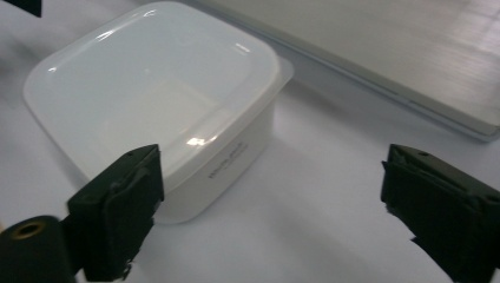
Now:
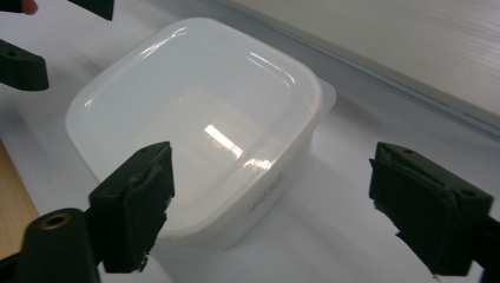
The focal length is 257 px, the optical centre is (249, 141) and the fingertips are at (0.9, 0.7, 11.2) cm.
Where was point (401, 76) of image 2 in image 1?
[357, 66]
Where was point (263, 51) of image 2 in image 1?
[225, 30]
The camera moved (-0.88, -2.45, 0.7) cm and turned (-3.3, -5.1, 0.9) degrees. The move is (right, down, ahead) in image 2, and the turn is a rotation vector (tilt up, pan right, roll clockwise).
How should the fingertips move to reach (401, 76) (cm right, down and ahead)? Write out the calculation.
Same point in image 1: (357, 66)
Lens distortion: small
With the camera's turn undone = (357, 66) rotated by (3.3, 5.1, -0.9) degrees = (386, 44)
Disparity in y = 44 - 76 = -32 px
Pixels from centre = 44 - 141 = -97 px
Depth = (focal length × move down - pixels from centre × move ahead) / disparity = (257 × (-2.45) - (-97) × 0.7) / (-32) = (-629.65 - (-67.9)) / (-32) = -561.75 / (-32) = 17.6 cm
Right of the camera = (x - centre x) × depth / focal length = (401 - 249) × 17.6 / 257 = 10.4 cm
Down from the camera = (y - centre y) × depth / focal length = (76 - 141) × 17.6 / 257 = -4.5 cm
From the fingertips = (right, down, depth) - fingertips = (10.4, -4.5, 17.6) - (0.9, 0.7, 11.2) = (9.5, -5.2, 6.4) cm
Would closing now pinch that exact spot? no
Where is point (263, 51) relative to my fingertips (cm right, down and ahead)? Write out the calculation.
Same point in image 1: (225, 30)
Lens distortion: small
With the camera's turn undone = (225, 30) rotated by (3.3, 5.1, -0.9) degrees = (246, 13)
Disparity in y = 13 - 51 = -38 px
Pixels from centre = 13 - 141 = -128 px
Depth = (focal length × move down - pixels from centre × move ahead) / disparity = (257 × (-2.45) - (-128) × 0.7) / (-38) = (-629.65 - (-89.6)) / (-38) = -540.05 / (-38) = 14.2 cm
Right of the camera = (x - centre x) × depth / focal length = (263 - 249) × 14.2 / 257 = 0.8 cm
Down from the camera = (y - centre y) × depth / focal length = (51 - 141) × 14.2 / 257 = -5.0 cm
From the fingertips = (right, down, depth) - fingertips = (0.8, -5.0, 14.2) - (0.9, 0.7, 11.2) = (-0.1, -5.7, 3.0) cm
Would closing now pinch that exact spot? no
